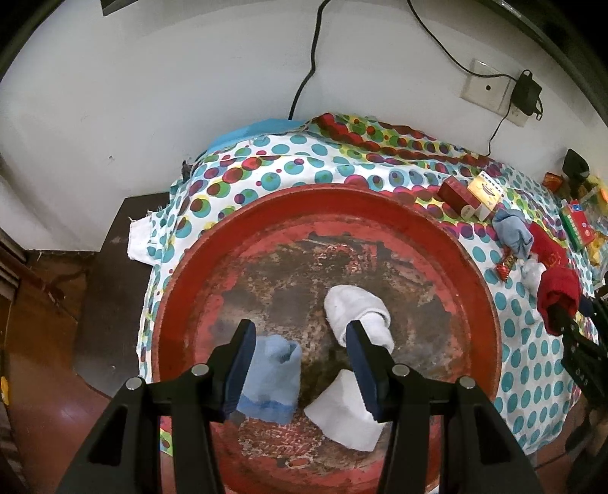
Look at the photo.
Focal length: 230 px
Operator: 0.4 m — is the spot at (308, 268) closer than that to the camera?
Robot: yes
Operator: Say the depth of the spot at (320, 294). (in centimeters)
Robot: 22.5 cm
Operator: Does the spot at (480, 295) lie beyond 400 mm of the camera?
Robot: no
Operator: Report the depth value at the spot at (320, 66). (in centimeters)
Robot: 25.6 cm
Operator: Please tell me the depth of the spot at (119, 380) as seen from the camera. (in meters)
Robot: 0.299 m
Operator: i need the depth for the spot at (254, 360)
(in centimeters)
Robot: 15.9 cm
